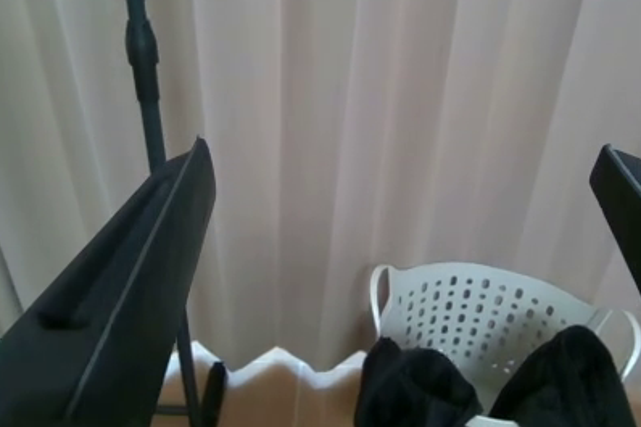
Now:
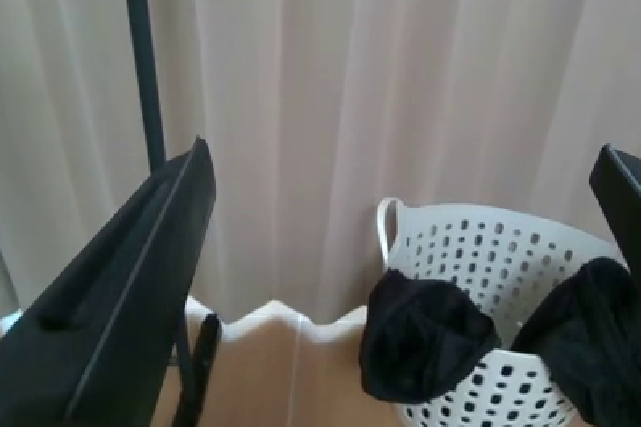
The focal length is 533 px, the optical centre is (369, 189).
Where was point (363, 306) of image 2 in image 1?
[360, 353]
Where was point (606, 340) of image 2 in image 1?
[577, 408]
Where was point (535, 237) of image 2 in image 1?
[519, 292]
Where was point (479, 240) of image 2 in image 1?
[467, 294]
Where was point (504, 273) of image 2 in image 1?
[492, 323]
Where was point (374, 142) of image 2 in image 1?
[367, 211]
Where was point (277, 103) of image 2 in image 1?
[277, 176]
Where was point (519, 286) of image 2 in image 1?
[505, 335]
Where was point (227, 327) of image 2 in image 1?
[233, 375]
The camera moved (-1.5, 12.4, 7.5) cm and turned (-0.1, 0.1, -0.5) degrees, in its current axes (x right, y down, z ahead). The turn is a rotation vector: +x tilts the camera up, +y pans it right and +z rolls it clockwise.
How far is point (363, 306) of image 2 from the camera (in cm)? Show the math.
Match in image 1: (360, 353)
Lens distortion: small
With the camera's turn undone = (360, 353) rotated by (0.1, -0.1, 0.5) degrees = (358, 352)
Shift in y = 352 - 306 = 46 px
Pixels from centre = 352 - 189 = 163 px
Depth = (focal length * move down - pixels from centre * move ahead) / shift = (533 * 12.4 - 163 * 7.5) / 46 = (6609.2 - 1222.5) / 46 = 5386.7 / 46 = 117.1 cm
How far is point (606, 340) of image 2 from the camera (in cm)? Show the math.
Match in image 1: (577, 408)
Lens distortion: small
With the camera's turn undone = (577, 408) rotated by (0.1, -0.1, 0.5) degrees = (574, 409)
Shift in y = 409 - 340 = 69 px
Pixels from centre = 409 - 189 = 220 px
Depth = (focal length * move down - pixels from centre * move ahead) / shift = (533 * 12.4 - 220 * 7.5) / 69 = (6609.2 - 1650) / 69 = 4959.2 / 69 = 71.9 cm
